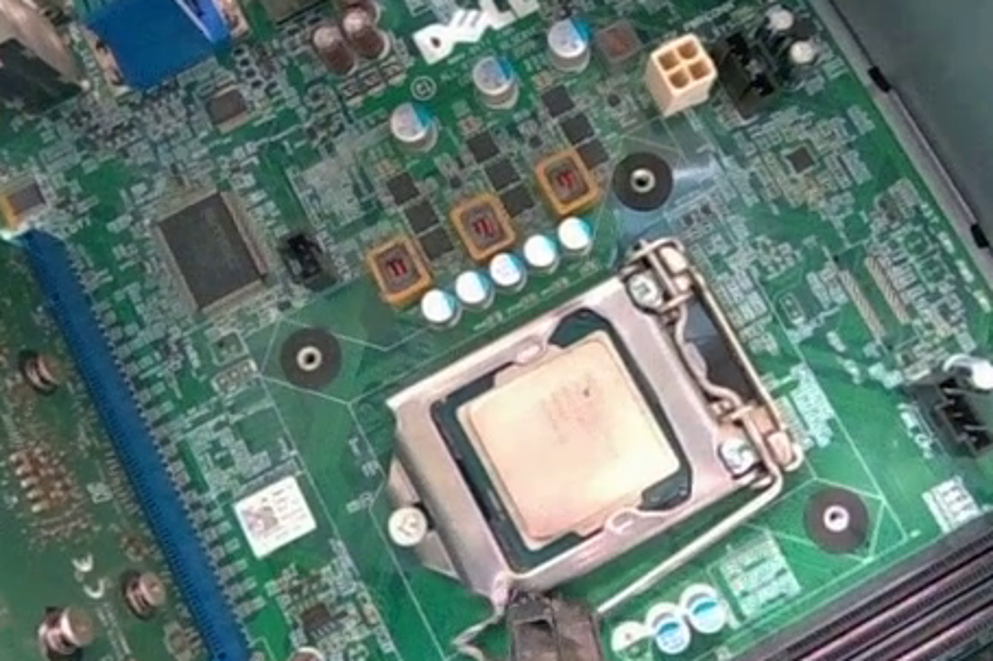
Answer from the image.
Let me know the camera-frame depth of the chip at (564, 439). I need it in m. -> 0.16m.
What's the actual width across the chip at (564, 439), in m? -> 0.03m.
